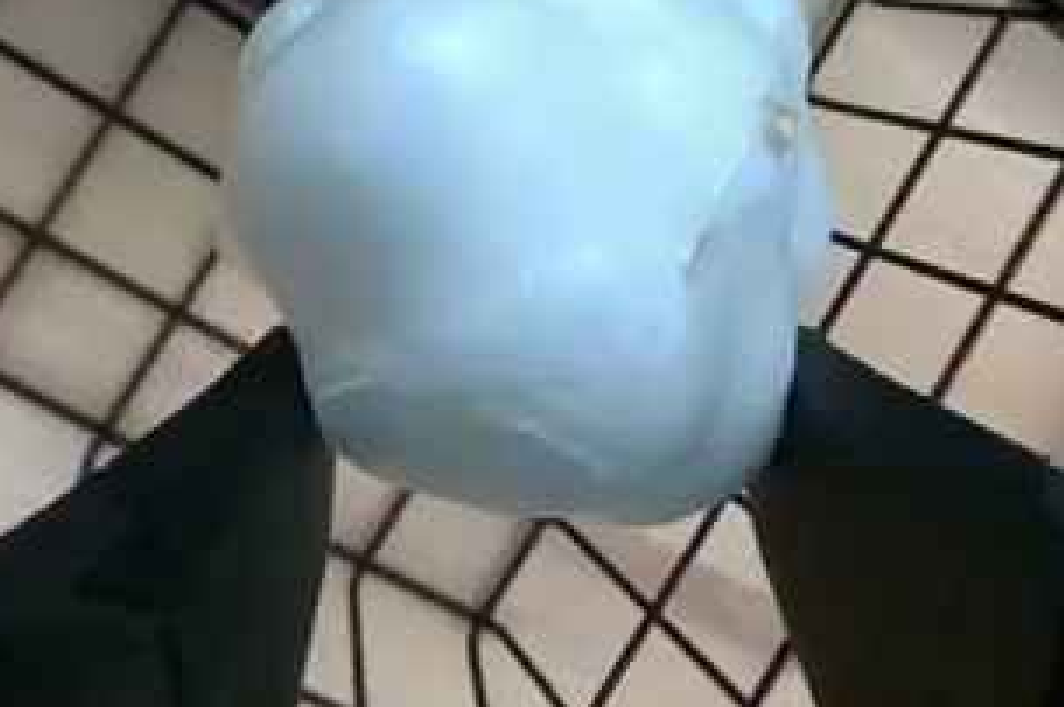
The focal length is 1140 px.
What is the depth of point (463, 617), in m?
0.232
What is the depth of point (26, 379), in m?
0.204
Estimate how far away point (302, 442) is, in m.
0.086
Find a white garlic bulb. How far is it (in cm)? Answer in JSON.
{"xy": [533, 169], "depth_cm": 7.9}
